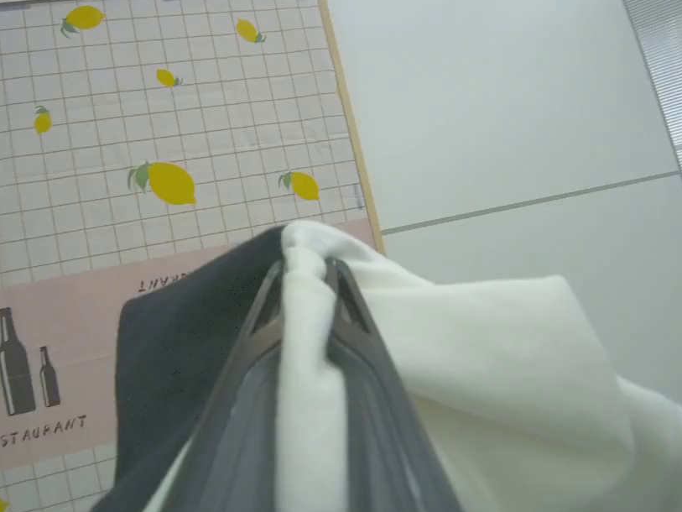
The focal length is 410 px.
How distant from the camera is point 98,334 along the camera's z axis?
0.657m

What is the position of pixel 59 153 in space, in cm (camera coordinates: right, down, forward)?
(-50.6, -18.6, 67.7)

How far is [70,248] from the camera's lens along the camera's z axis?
0.669 metres

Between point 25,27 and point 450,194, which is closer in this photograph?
point 25,27

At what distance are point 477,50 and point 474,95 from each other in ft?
0.424

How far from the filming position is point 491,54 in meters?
1.156

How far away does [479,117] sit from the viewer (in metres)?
1.130

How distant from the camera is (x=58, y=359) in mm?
611

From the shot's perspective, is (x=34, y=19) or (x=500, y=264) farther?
(x=500, y=264)

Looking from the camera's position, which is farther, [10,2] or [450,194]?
[450,194]

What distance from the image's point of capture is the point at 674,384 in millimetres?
1265

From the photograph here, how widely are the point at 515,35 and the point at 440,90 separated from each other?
1.019 feet

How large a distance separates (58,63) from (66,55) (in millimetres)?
21

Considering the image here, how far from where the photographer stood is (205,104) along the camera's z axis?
77.8cm

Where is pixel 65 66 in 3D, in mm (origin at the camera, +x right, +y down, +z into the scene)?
(-510, -354, 694)

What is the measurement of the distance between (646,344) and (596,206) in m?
0.416

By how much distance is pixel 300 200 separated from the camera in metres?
0.827
